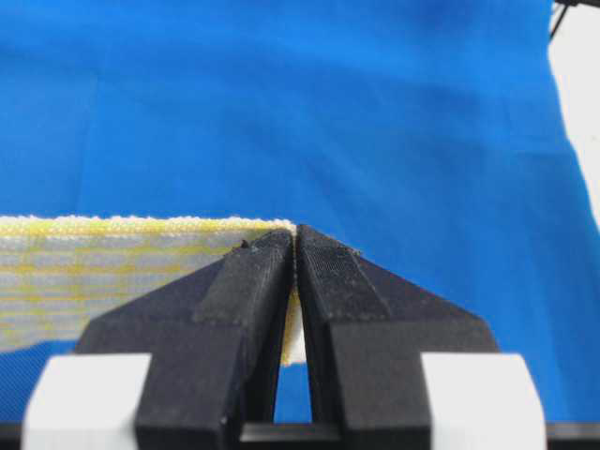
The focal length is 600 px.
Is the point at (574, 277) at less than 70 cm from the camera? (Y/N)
Y
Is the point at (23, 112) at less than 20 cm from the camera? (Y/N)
N
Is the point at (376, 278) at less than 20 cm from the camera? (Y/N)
Y
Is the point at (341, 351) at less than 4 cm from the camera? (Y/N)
N
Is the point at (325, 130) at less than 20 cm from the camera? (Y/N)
N
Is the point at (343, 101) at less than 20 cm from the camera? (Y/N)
N
